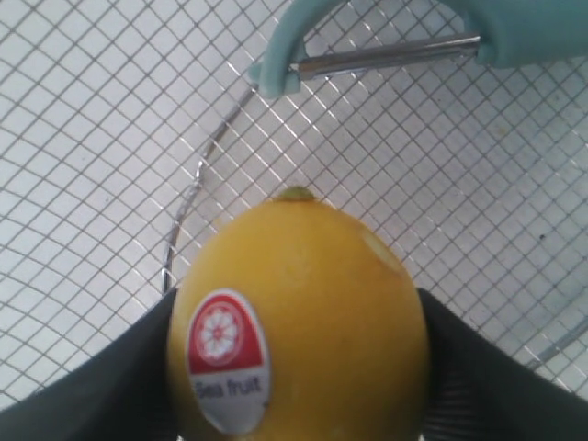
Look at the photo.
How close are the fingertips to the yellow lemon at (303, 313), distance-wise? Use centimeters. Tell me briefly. The straight-line distance between the gripper tips and the yellow lemon at (303, 313) is 4.3 cm.
